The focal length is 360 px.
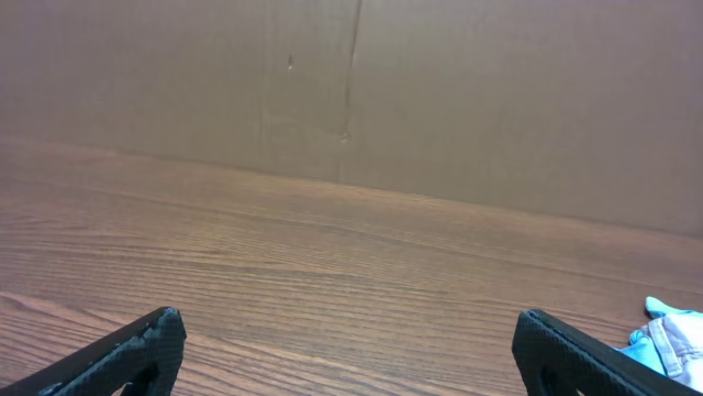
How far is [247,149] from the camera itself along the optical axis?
0.65m

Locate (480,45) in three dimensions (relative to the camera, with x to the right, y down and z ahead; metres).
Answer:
(0.197, -0.225, 0.528)

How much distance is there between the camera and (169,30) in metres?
0.58

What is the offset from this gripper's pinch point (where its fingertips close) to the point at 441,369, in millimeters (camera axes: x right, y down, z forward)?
(80, 114, 212)

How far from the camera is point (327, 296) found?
0.38m

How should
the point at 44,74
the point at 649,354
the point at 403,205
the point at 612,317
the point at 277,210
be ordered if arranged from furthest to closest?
the point at 44,74
the point at 403,205
the point at 277,210
the point at 612,317
the point at 649,354

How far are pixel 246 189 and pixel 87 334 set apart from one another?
12.64 inches

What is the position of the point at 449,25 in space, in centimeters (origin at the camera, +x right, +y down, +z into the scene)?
(15.0, -25.2, 52.3)

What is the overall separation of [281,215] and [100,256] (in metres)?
0.23

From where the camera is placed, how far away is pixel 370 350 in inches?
12.54

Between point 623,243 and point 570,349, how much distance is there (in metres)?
0.60

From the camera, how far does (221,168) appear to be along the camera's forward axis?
66.1 centimetres

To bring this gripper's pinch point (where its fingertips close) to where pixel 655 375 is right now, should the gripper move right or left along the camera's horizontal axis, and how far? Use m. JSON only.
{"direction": "right", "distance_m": 0.052}

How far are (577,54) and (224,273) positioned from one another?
56.7 cm

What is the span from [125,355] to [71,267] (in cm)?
40.1

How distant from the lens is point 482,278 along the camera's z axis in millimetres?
429

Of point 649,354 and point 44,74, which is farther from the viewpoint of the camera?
point 44,74

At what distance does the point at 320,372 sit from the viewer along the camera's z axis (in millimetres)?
293

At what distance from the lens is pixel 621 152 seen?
55.8 centimetres

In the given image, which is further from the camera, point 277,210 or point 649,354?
point 277,210

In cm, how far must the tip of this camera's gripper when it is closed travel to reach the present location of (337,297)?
29.0

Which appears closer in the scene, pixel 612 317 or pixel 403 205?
pixel 612 317

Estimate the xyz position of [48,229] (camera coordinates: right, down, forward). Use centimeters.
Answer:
(-37.4, 4.1, 44.0)

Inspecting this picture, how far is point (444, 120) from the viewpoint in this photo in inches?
22.84

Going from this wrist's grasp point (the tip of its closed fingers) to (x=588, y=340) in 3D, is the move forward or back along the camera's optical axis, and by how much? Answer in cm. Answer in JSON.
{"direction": "back", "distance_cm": 2.3}

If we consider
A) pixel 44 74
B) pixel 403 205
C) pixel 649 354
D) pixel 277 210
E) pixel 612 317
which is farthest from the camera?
pixel 44 74

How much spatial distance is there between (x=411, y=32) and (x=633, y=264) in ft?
1.50
